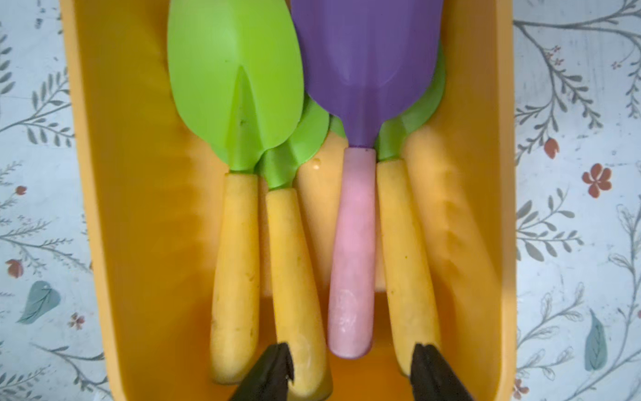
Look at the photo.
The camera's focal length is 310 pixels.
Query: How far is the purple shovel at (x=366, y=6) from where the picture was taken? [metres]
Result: 0.139 m
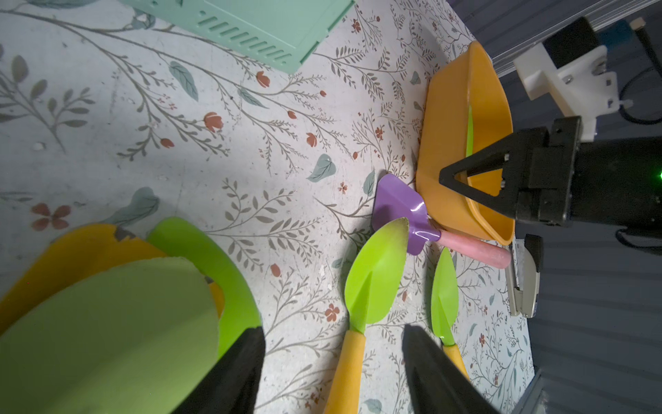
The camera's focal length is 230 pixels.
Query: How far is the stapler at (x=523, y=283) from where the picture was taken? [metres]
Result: 0.441 m
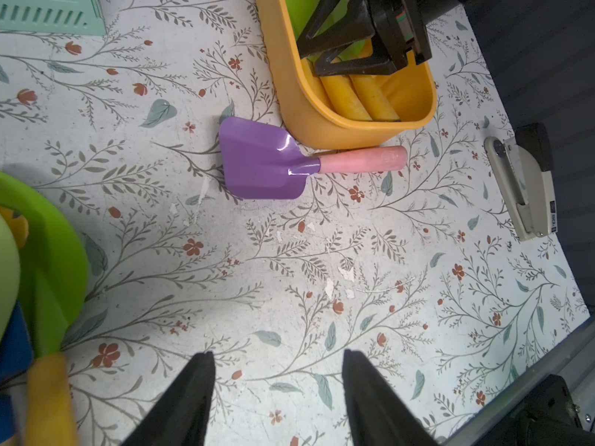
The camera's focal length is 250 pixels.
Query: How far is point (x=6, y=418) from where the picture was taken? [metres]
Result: 0.125 m
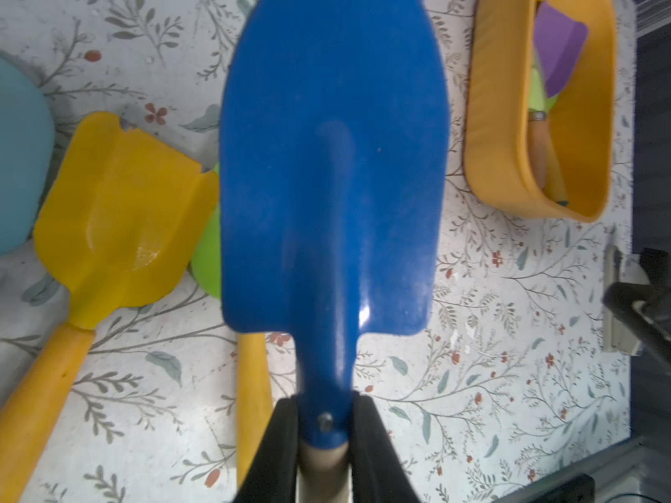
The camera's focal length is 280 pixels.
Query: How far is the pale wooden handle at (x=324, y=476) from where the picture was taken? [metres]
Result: 0.076 m
